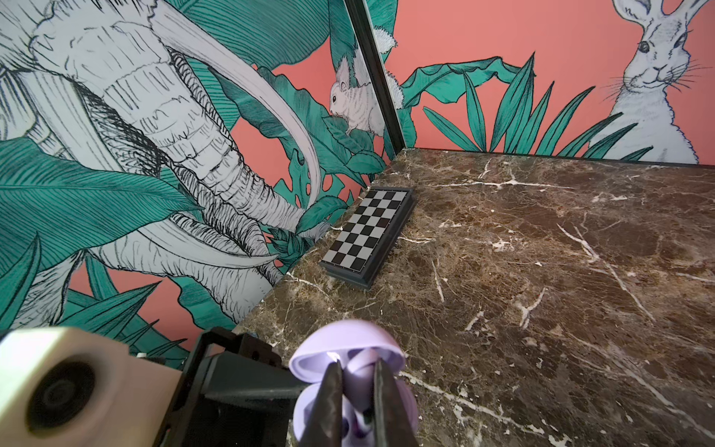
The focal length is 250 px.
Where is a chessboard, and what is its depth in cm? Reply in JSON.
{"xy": [353, 259], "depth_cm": 51.8}
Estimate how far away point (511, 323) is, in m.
0.359
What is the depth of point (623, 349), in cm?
29.3
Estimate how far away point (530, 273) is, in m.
0.393
